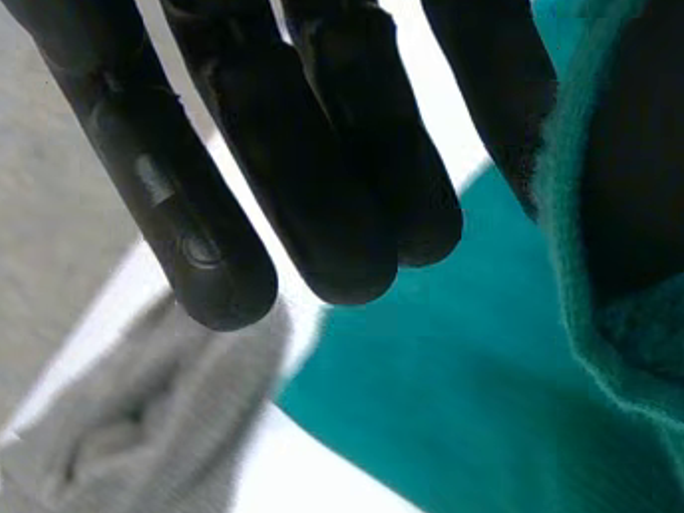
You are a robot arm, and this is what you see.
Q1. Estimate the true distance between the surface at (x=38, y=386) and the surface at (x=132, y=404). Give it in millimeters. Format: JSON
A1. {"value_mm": 274}

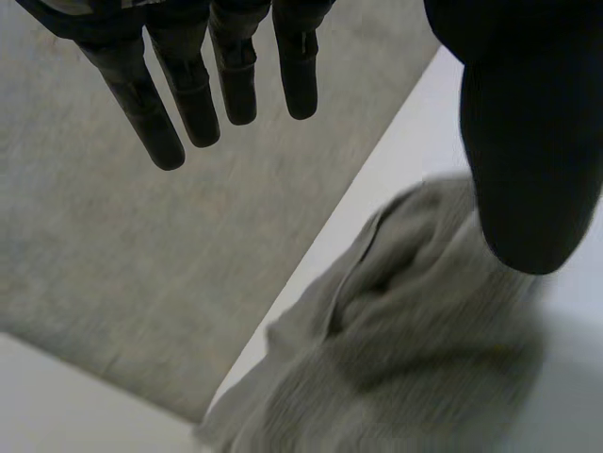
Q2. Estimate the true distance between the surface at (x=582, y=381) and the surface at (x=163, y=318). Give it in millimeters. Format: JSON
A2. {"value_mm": 451}

